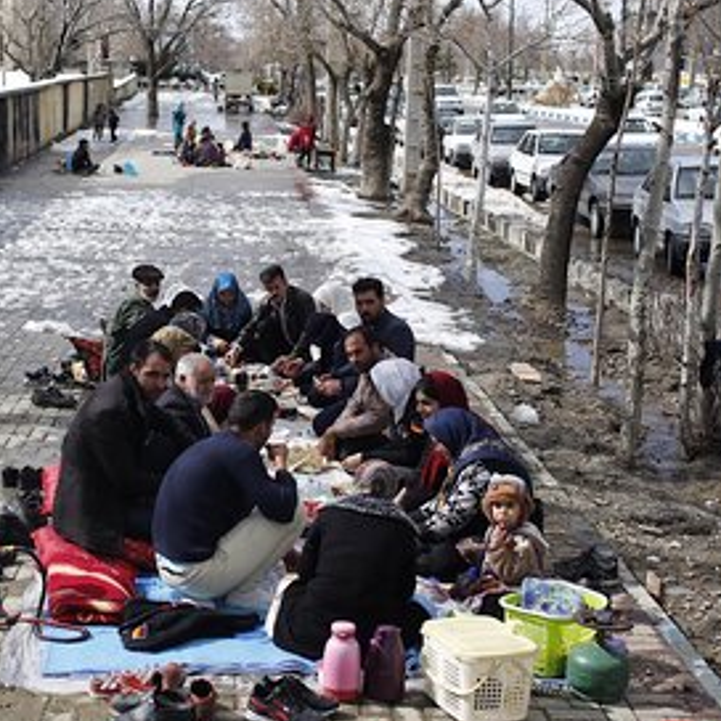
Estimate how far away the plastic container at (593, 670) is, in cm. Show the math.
Edges: (594, 637), (595, 702)
Physical size parallel to the image plane ≈ 26.9 cm
Size in pixels = √((595 - 594)² + (702 - 637)²) = 65 px
Focal length ≈ 1440 px
Distance from the camera = focal length · physical size / size in pixels = 1440 · 26.9 / 65 = 595.9 cm
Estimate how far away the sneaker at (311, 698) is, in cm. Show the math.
Edges: (278, 675), (335, 716)
Physical size parallel to the image plane ≈ 28.0 cm
Size in pixels = √((335 - 278)² + (716 - 675)²) = 70 px
Distance from the camera = focal length · physical size / size in pixels = 1440 · 28.0 / 70 = 576.0 cm
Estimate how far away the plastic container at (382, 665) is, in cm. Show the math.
Edges: (385, 625), (385, 704)
Physical size parallel to the image plane ≈ 32.5 cm
Size in pixels = 704 - 625 = 79 px
Distance from the camera = focal length · physical size / size in pixels = 1440 · 32.5 / 79 = 592.4 cm
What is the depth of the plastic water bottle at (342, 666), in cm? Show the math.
Edges: (339, 621), (339, 703)
Physical size parallel to the image plane ≈ 33.4 cm
Size in pixels = 703 - 621 = 82 px
Distance from the camera = focal length · physical size / size in pixels = 1440 · 33.4 / 82 = 586.5 cm
